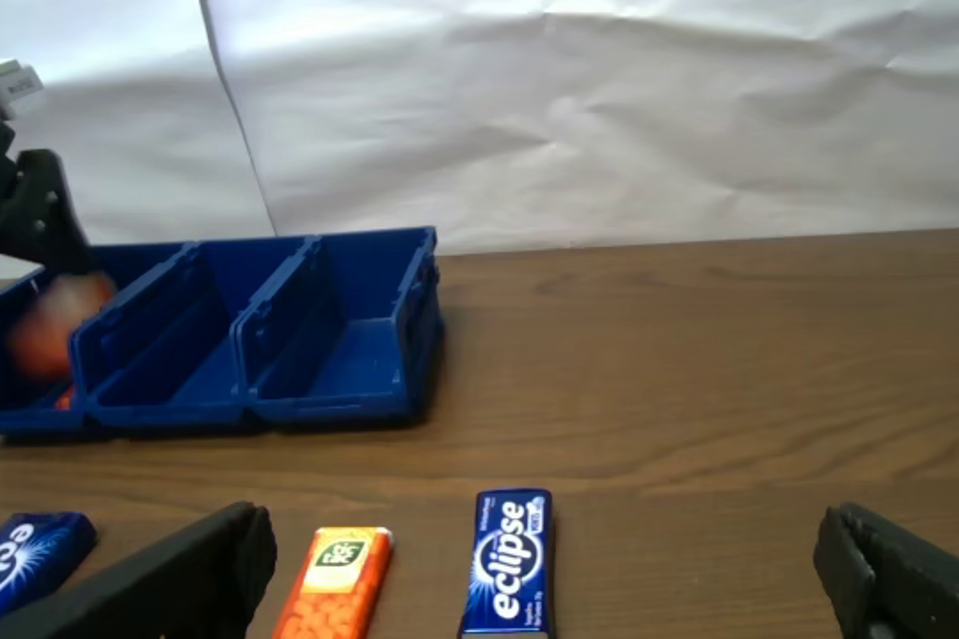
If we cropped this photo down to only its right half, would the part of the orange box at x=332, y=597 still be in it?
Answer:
No
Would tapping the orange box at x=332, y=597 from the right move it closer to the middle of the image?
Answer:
No
